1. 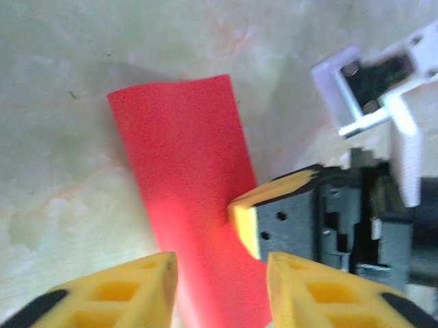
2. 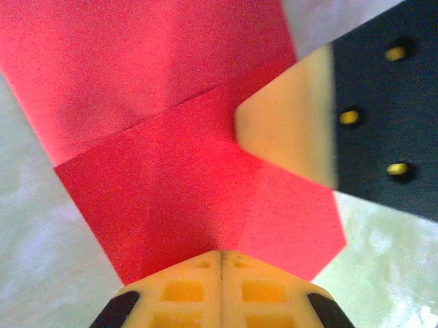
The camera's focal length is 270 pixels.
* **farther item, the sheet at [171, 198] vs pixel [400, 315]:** Pixel [400, 315].
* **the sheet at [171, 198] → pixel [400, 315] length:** 0.187 m.
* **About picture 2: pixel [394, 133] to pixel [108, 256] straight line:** 0.082 m.
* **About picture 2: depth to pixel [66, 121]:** 0.071 m.
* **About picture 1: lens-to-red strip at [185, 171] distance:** 0.173 m.
